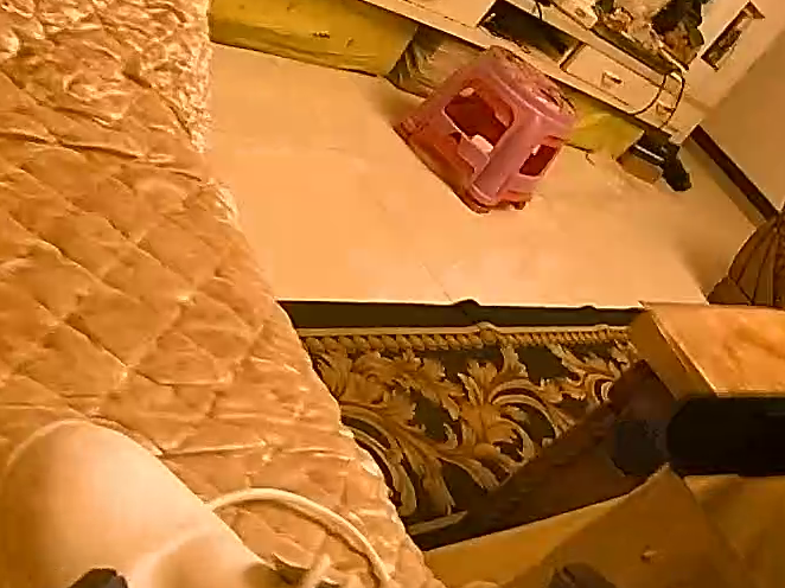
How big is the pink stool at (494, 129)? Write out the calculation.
Actual size: about 30.0 cm
Edge pixels: (447, 79), (539, 177)
Apparent size = sqrt((539 - 447)^2 + (177 - 79)^2) = 134 px
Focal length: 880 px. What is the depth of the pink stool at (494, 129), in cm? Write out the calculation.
Depth = focal length * actual size / apparent size = 880 * 30.0 / 134 = 197.0 cm
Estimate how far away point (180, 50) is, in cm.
62.6
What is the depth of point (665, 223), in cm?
283.7
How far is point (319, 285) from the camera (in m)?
1.338
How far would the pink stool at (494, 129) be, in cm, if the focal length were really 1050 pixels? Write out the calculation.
Depth = focal length * actual size / apparent size = 1050 * 30.0 / 134 = 235.1 cm
